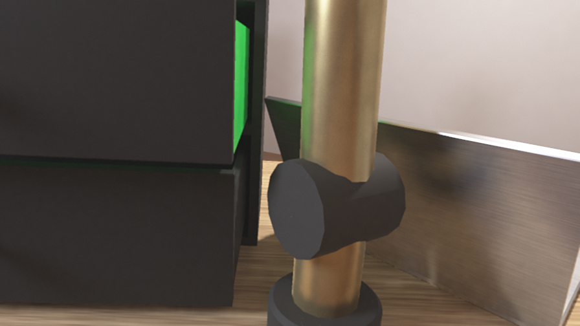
Length of the straight line joining pixel 384,211 and the laptop located at 476,215 (meters)? Reply in plain English.
The direct distance between pixel 384,211 and the laptop located at 476,215 works out to 0.094 m.
Estimate the camera's range to pixel 152,299. (Unit: meters) Reply in plain English.
Pixel 152,299 lies at roughly 0.340 m from the camera.
The laptop located at 476,215 is less than 0.5 m from camera, true?
yes
